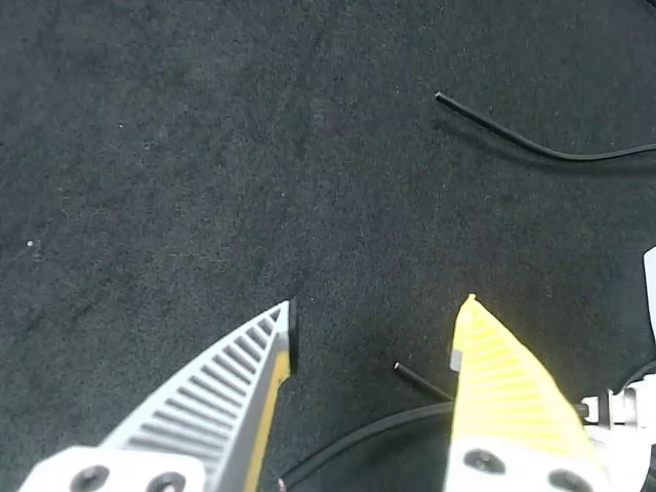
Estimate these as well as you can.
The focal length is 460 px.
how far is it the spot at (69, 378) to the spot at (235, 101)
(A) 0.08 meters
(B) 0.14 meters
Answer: B
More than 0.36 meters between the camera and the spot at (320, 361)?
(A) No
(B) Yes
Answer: A
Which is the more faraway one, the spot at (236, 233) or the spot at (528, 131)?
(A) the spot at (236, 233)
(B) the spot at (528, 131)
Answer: B
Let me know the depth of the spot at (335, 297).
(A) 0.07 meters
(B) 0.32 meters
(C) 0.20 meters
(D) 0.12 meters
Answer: C
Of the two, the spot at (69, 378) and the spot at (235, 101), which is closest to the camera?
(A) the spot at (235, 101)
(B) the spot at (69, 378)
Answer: B
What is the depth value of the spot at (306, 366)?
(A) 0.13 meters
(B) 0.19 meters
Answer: B
